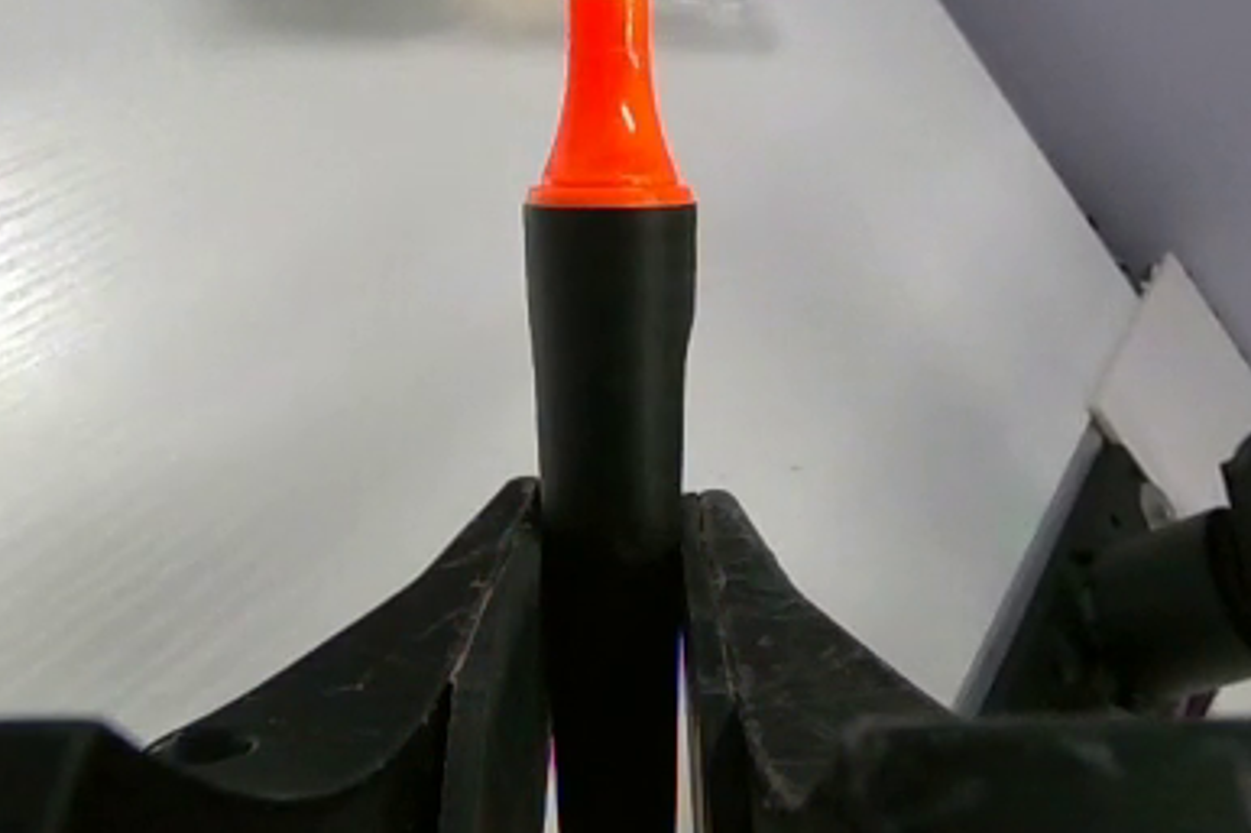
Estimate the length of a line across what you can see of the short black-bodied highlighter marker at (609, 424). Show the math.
Actual size ≈ 1.4 cm
Edges: (539, 424), (682, 424)
Size in pixels = 682 − 539 = 143 px
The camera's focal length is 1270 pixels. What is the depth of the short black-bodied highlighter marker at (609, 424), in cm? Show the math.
Distance from the camera = focal length × actual size / size in pixels = 1270 × 1.4 / 143 = 12.4 cm
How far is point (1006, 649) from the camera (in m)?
0.456
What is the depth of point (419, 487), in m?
0.312
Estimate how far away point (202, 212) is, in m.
0.301
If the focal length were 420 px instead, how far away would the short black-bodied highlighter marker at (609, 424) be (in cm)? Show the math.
Distance from the camera = focal length × actual size / size in pixels = 420 × 1.4 / 143 = 4.1 cm
